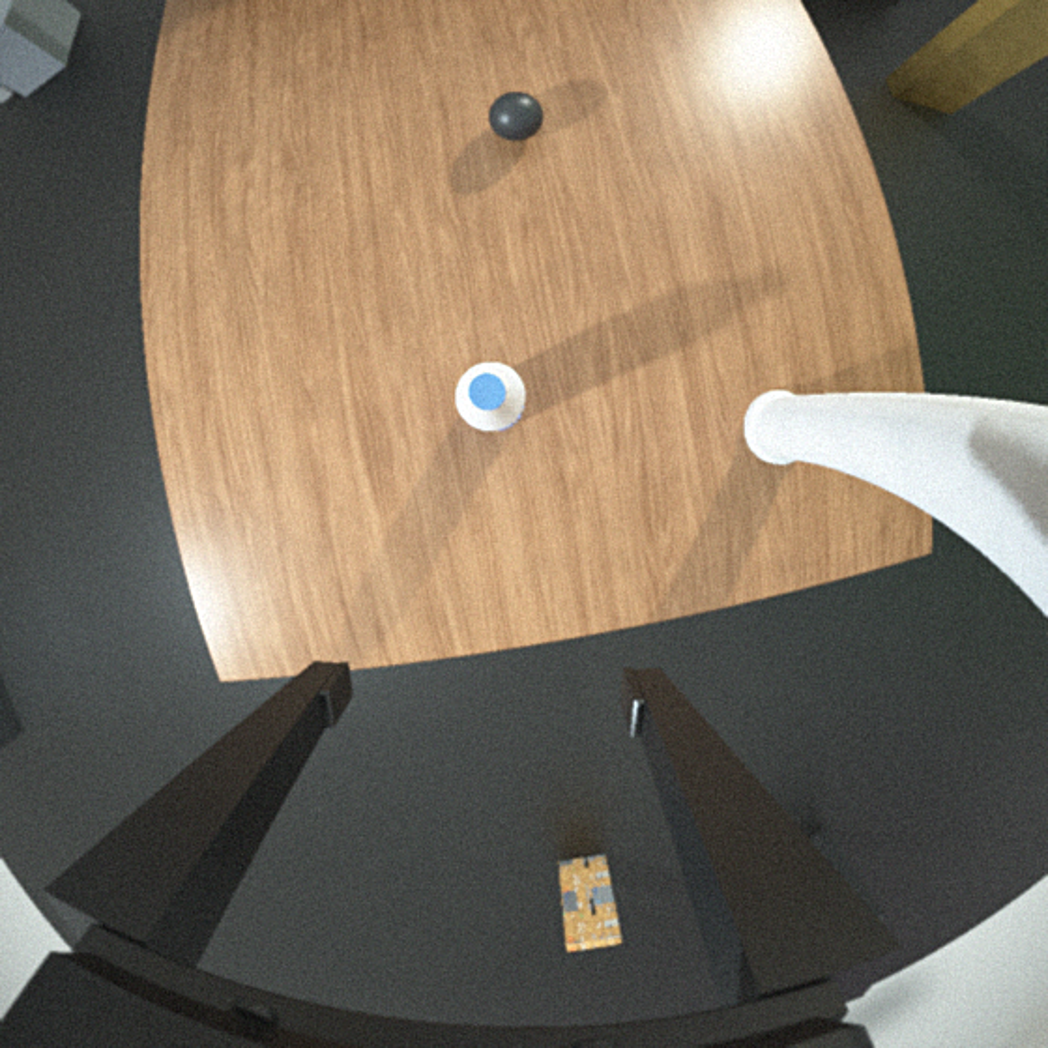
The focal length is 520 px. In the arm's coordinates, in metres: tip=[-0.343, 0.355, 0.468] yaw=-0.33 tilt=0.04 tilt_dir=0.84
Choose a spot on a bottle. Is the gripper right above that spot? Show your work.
Bottle: pixel (491, 397)
Where the gripper would land: (511, 484)
Error right in the picture: about -0.013 m
Error up in the picture: about 0.087 m
Picture right, in the arm's axes = (cos(yaw), sin(yaw)) = (cos(-0.33), sin(-0.33)) = (0.946, -0.324)
Picture up, in the arm's axes = (-sin(yaw), cos(yaw)) = (0.324, 0.946)
Move = error right * picture right + error up * picture up = -0.013 * (0.946, -0.324) + 0.087 * (0.324, 0.946) = (0.016, 0.087) m
Goal = tip + move = (-0.343, 0.355) + (0.016, 0.087) = (-0.327, 0.442) m
Distance to move = sqrt(0.016^2 + 0.087^2) = 0.088 m
Lined up (within 0.02 m)? 0.088 >= 0.02, so no
